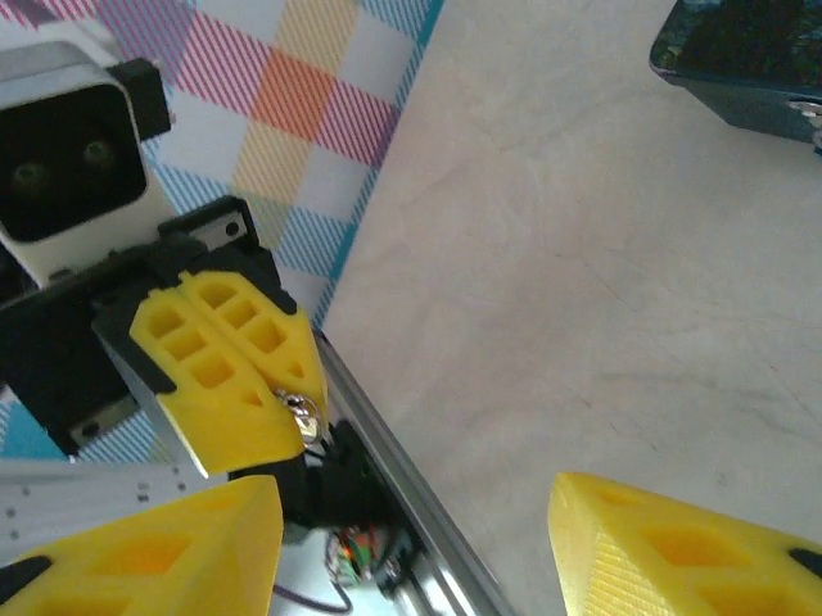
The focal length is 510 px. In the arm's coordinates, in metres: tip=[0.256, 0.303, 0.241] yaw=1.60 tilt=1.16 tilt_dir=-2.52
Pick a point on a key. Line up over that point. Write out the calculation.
Key: at (303, 413)
Spot straight below the gripper: right of the picture
Offset right in the picture: about -0.054 m
Offset up in the picture: about 0.026 m
Picture right, in the arm's axes = (cos(yaw), sin(yaw)) = (cos(1.60), sin(1.60)) = (-0.029, 1.000)
Picture up, in the arm's axes = (-sin(yaw), cos(yaw)) = (-1.000, -0.029)
Move = offset right * picture right + offset up * picture up = -0.054 * (-0.029, 1.000) + 0.026 * (-1.000, -0.029) = (-0.024, -0.055) m
Target = tip + move = (0.256, 0.303) + (-0.024, -0.055) = (0.232, 0.248) m
Distance to move = sqrt((-0.024)^2 + (-0.055)^2) = 0.060 m
Lined up before moving (within 0.02 m)? 0.060 >= 0.02, so no
